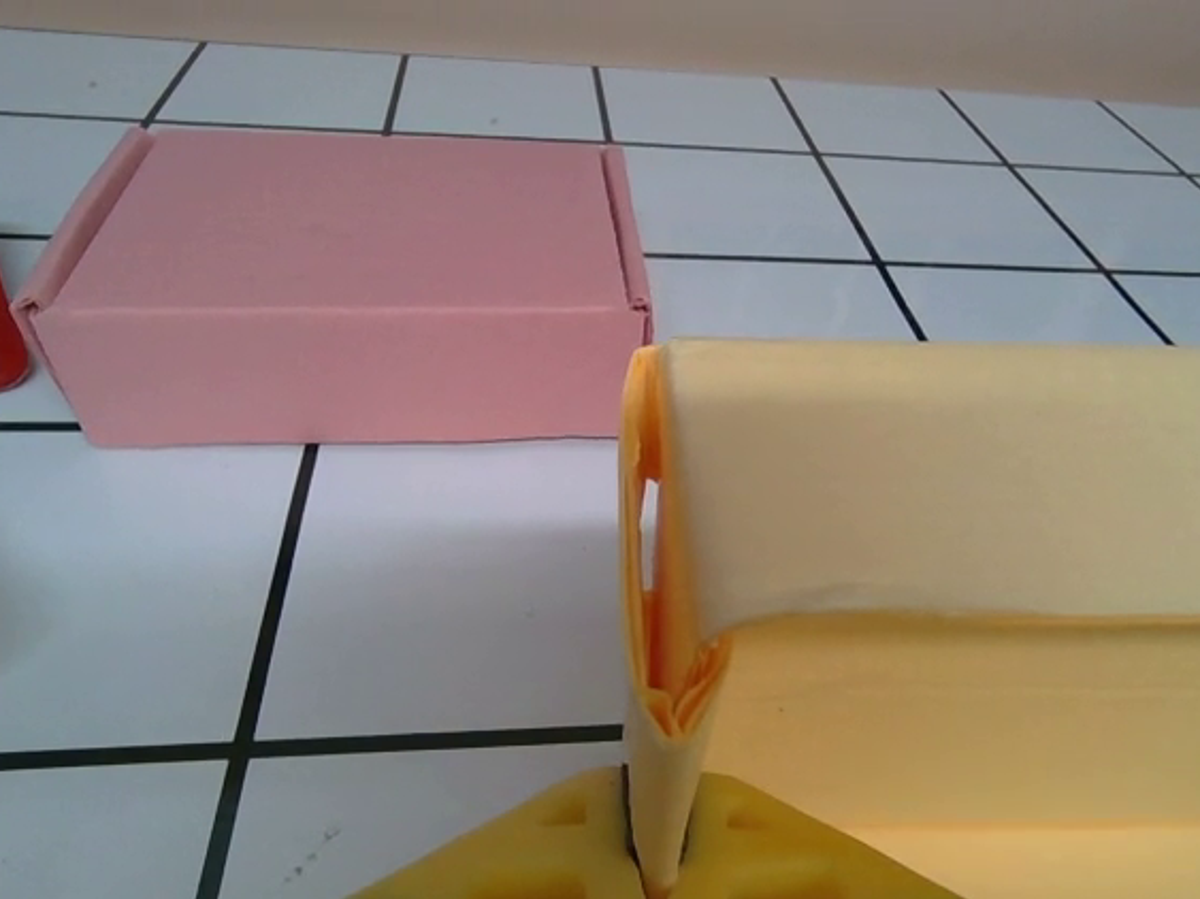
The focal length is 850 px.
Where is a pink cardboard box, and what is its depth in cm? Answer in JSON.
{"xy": [239, 286], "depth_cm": 21.0}
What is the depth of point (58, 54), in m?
0.40
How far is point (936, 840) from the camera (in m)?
0.15
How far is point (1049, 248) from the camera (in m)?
0.36
